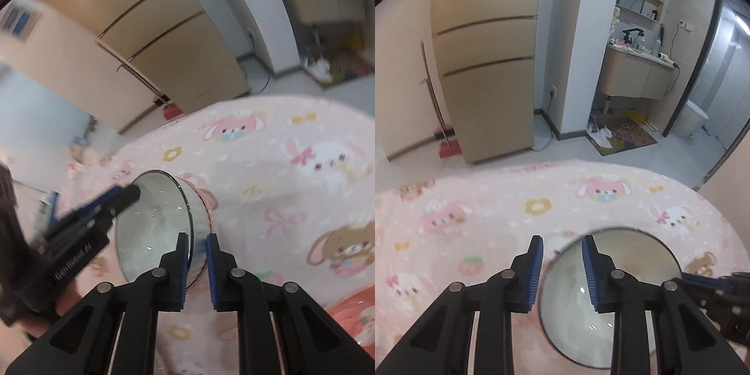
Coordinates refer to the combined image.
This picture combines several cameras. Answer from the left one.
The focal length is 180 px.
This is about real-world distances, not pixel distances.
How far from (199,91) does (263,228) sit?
1.158 metres

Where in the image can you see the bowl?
(154, 230)

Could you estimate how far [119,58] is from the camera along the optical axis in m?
0.968

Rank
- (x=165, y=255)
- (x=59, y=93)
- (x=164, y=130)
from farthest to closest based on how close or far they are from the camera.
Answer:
1. (x=59, y=93)
2. (x=164, y=130)
3. (x=165, y=255)

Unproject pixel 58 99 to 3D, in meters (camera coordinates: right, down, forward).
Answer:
(-2.444, -1.675, 2.376)

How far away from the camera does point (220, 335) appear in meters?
0.147

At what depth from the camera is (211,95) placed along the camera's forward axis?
3.712ft

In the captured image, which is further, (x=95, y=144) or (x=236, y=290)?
(x=95, y=144)

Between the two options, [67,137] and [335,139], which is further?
[67,137]

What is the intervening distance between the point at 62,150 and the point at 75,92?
152.3 cm

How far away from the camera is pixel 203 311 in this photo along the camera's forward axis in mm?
170

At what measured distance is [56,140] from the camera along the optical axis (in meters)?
2.310

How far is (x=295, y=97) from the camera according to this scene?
19.0cm

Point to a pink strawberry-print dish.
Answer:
(374,317)

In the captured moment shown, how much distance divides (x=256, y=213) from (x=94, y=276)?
34.2 cm

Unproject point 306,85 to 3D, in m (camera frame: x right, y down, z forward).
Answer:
(0.841, -0.744, 0.891)

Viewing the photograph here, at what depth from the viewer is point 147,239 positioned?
169 mm

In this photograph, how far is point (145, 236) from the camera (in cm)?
17.0

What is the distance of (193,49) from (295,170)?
0.996m
